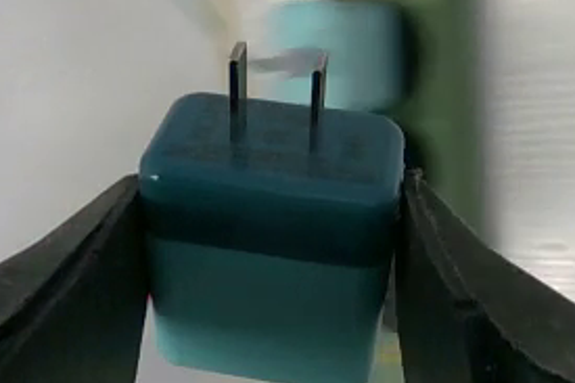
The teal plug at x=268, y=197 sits 0.12 meters from the camera.
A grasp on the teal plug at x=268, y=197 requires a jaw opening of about 0.04 meters.
